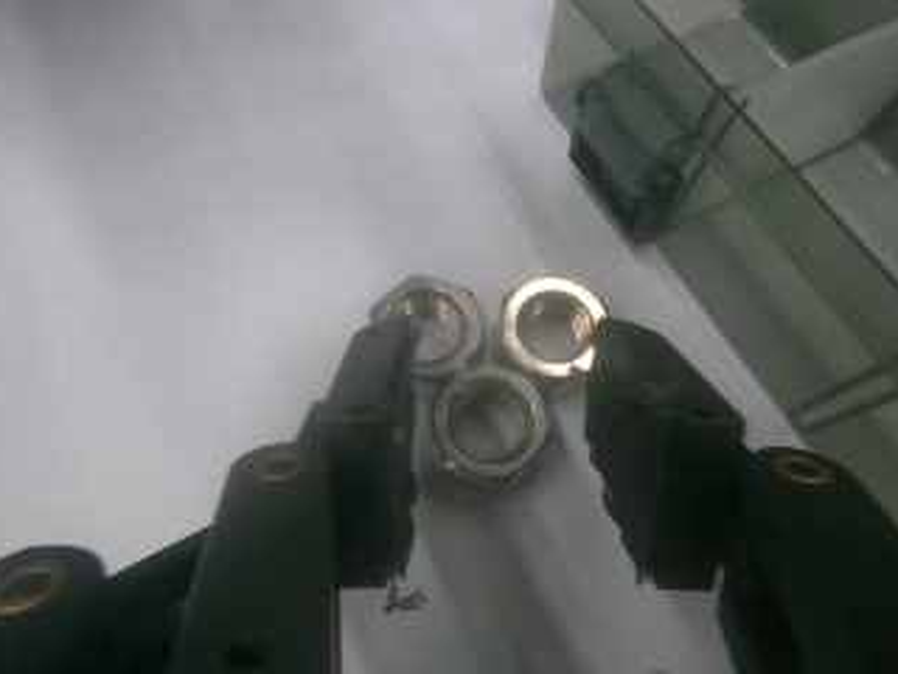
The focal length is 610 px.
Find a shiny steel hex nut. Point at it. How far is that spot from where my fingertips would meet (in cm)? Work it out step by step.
Where the fingertips would meet: at (490, 371), depth: about 11.2 cm
Shiny steel hex nut: at (486, 386), depth: about 11.2 cm
Ahead = object depth - fingertip depth = 11.2 - 11.2 = 0.0 cm
Right of the fingertips: about -0.1 cm
Down from the fingertips: about 0.3 cm
Distance = sqrt(ahead^2 + right^2 + down^2) = sqrt(0.0^2 + (-0.1)^2 + 0.3^2) = 0.3 cm
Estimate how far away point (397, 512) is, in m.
0.074
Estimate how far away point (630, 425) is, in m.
0.077
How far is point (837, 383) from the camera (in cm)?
10.1
